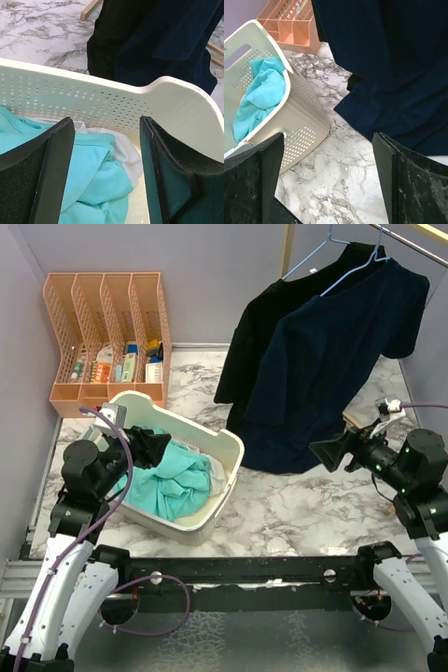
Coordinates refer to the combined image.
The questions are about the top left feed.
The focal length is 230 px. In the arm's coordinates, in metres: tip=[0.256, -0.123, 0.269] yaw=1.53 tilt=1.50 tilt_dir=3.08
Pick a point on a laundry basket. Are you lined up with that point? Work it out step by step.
Laundry basket: pixel (102, 125)
Where the gripper would land if lowered straight down: (55, 198)
Offset right in the picture ≈ 0.053 m
Offset up in the picture ≈ 0.104 m
Picture right, in the arm's axes = (cos(yaw), sin(yaw)) = (cos(1.53), sin(1.53)) = (0.041, 0.999)
Picture up, in the arm's axes = (-sin(yaw), cos(yaw)) = (-0.999, 0.041)
Move = offset right × picture right + offset up × picture up = 0.053 × (0.041, 0.999) + 0.104 × (-0.999, 0.041) = (-0.102, 0.057) m
Goal = tip + move = (0.256, -0.123) + (-0.102, 0.057) = (0.154, -0.066) m
Length of the move = √((-0.102)² + 0.057²) = 0.117 m
Lined up (within 0.02 m)? 0.117 ≥ 0.02, so no
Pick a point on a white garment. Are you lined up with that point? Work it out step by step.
White garment: pixel (127, 154)
Where the gripper would land if lowered straight down: (55, 198)
Offset right in the picture ≈ 0.100 m
Offset up in the picture ≈ 0.063 m
Picture right, in the arm's axes = (cos(yaw), sin(yaw)) = (cos(1.53), sin(1.53)) = (0.041, 0.999)
Picture up, in the arm's axes = (-sin(yaw), cos(yaw)) = (-0.999, 0.041)
Move = offset right × picture right + offset up × picture up = 0.100 × (0.041, 0.999) + 0.063 × (-0.999, 0.041) = (-0.059, 0.102) m
Goal = tip + move = (0.256, -0.123) + (-0.059, 0.102) = (0.197, -0.021) m
Length of the move = √((-0.059)² + 0.102²) = 0.118 m
Lined up (within 0.02 m)? 0.118 ≥ 0.02, so no
